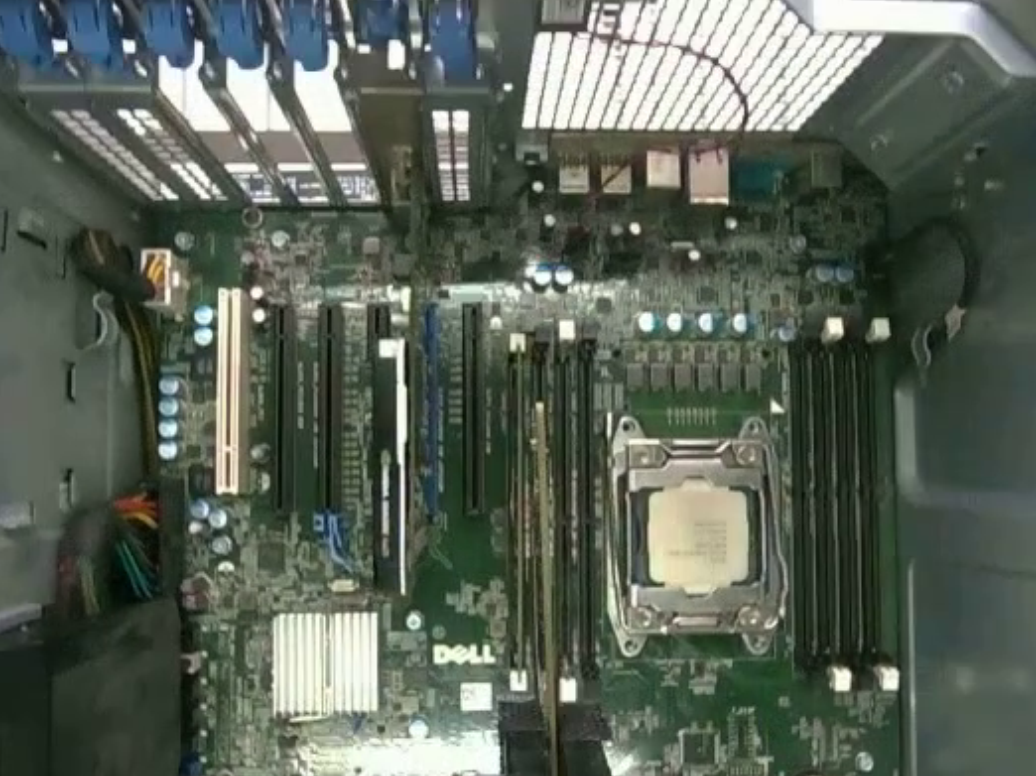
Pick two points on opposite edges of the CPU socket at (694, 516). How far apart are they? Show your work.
Physical size ≈ 8.3 cm
Opposite edges: (692, 439), (698, 633)
Apparent size = √((698 - 692)² + (633 - 439)²) = 194 px
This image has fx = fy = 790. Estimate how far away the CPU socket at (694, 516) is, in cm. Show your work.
Depth = focal length × physical size / apparent size = 790 × 8.3 / 194 = 33.8 cm
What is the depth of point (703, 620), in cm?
33.6
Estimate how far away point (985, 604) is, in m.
0.29
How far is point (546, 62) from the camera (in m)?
0.26
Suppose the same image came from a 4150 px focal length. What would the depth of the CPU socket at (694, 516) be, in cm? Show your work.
Depth = focal length × physical size / apparent size = 4150 × 8.3 / 194 = 177.6 cm
